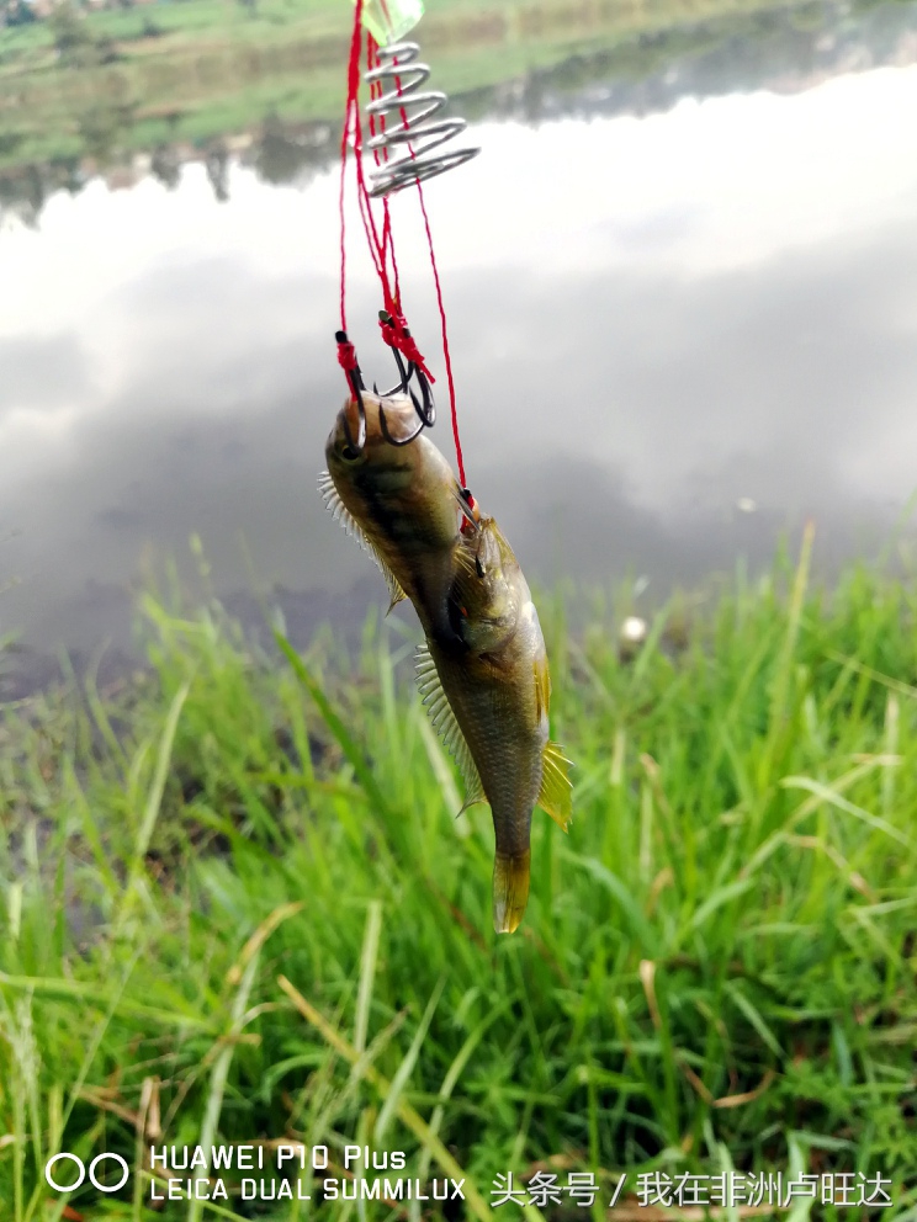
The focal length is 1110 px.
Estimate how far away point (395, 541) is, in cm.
20.9
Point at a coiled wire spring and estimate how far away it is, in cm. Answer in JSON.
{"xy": [411, 122], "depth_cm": 21.4}
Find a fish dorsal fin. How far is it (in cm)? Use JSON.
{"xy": [448, 724], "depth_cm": 25.0}
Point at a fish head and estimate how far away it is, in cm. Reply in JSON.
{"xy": [486, 588], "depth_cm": 22.7}
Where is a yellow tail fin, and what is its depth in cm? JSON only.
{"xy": [509, 891], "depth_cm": 25.3}
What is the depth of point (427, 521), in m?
0.208
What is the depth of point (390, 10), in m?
0.214
